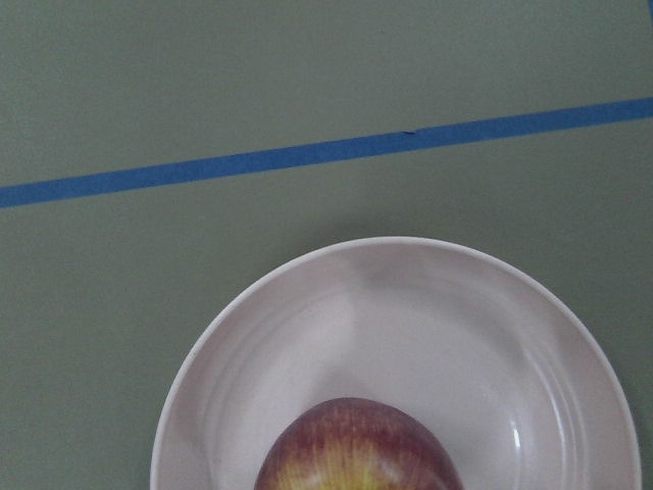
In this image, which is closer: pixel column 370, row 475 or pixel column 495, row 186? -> Pixel column 370, row 475
